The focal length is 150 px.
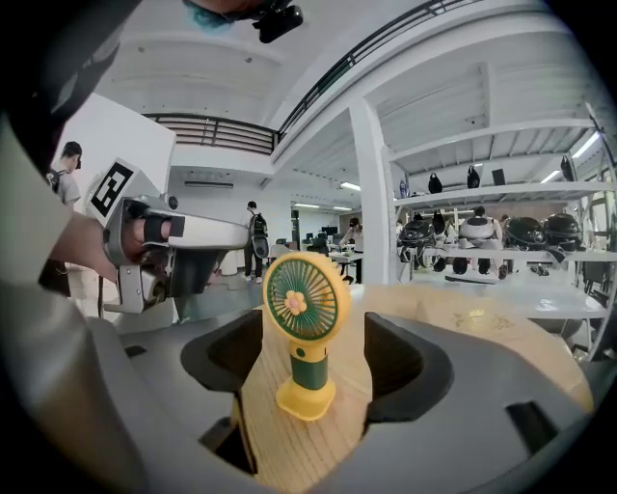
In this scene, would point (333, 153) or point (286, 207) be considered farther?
point (286, 207)

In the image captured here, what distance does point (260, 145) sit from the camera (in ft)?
9.85

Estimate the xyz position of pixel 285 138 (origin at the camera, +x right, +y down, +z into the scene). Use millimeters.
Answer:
(-451, -1961, 2327)

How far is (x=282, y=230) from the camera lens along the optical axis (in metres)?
4.28

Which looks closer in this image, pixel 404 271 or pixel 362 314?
pixel 362 314

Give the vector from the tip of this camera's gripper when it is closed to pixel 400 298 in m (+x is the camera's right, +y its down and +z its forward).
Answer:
(0.234, 0.084, 0.211)

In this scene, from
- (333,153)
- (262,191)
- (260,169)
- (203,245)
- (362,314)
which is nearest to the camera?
(203,245)

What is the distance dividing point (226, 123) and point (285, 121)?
55.66 inches

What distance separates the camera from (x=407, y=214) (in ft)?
5.03

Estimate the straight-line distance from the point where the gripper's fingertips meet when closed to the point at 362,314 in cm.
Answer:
22.5

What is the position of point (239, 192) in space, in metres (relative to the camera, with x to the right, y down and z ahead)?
(-1.884, -1.381, 3.535)

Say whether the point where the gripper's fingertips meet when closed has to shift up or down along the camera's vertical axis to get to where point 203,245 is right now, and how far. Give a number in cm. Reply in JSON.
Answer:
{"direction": "up", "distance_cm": 5.2}

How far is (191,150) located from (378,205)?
3.54 metres

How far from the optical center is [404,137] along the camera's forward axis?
6.424 ft

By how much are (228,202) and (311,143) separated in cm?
254.2

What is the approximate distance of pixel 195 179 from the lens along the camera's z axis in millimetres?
2754

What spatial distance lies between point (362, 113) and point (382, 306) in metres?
1.83

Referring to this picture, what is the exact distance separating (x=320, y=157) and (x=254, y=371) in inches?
131.01

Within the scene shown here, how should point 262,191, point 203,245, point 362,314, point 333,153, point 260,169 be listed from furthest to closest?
point 262,191 → point 260,169 → point 333,153 → point 362,314 → point 203,245

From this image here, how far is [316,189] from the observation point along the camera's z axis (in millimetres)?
4337

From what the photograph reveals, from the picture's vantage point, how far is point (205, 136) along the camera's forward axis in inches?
90.56

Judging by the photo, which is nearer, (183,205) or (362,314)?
(362,314)

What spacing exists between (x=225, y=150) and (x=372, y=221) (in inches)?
129.84

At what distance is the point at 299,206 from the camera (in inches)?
175.98

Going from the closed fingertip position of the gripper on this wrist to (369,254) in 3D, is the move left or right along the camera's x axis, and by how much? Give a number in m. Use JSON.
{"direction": "right", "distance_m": 0.572}

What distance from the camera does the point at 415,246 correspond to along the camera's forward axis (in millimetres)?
1043

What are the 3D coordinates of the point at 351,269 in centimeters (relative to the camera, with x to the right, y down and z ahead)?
(89.2, 55.2, 304.5)
